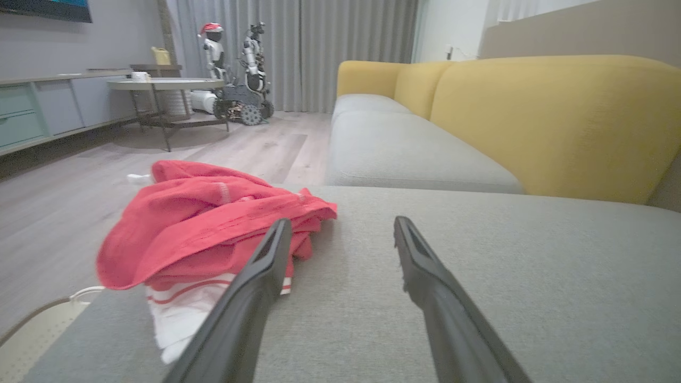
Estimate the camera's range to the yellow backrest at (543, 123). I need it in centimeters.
roughly 71.2 cm
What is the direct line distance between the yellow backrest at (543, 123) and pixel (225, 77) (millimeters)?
roughly 3421 mm
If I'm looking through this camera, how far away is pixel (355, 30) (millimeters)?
roughly 3231 mm
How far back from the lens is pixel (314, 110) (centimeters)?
roughly 365.0 cm
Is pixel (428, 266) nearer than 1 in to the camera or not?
no
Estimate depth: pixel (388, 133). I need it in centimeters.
roughly 100.0 cm
